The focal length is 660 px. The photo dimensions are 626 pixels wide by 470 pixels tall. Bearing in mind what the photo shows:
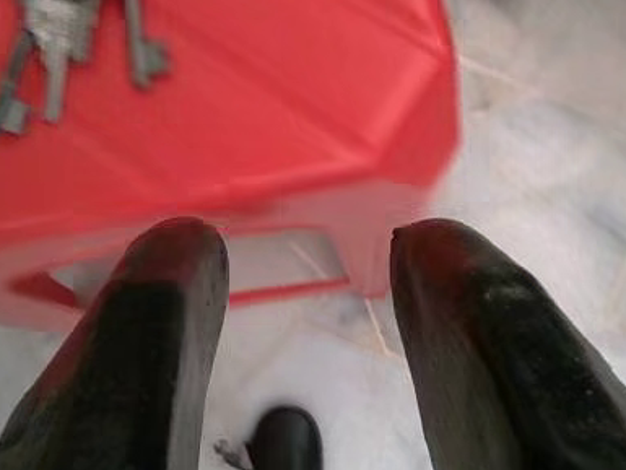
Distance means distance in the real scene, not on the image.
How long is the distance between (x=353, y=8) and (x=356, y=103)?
0.115ft

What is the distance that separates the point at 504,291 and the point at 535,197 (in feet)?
2.05

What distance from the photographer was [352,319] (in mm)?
646

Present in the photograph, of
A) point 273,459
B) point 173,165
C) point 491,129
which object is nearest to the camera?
point 173,165

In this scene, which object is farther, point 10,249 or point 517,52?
point 517,52

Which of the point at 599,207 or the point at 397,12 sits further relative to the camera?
the point at 599,207

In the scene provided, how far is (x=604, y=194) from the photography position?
0.66 m

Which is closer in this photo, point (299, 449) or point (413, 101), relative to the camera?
point (413, 101)

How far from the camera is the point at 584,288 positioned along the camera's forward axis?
65.2 centimetres

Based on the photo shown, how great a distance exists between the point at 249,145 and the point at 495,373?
0.17 metres

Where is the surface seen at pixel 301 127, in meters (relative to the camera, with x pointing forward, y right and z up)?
(0.224, -0.004, 0.037)

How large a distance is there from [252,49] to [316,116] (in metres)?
0.03

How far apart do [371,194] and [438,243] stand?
15.5cm

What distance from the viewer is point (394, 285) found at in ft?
0.37

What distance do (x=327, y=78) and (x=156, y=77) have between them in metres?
0.06

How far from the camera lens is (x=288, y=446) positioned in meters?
0.60

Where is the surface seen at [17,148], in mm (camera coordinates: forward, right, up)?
(222, -103, 30)

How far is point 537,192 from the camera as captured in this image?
0.66 m

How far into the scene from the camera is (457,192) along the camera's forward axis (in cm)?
66.4

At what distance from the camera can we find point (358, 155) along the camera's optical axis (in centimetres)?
22.4

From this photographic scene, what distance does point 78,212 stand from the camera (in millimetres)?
221

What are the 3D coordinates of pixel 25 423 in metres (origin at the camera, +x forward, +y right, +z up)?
(0.060, -0.026, -0.017)

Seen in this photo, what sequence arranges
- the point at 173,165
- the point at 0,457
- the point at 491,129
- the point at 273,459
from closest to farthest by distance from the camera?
the point at 0,457 → the point at 173,165 → the point at 273,459 → the point at 491,129
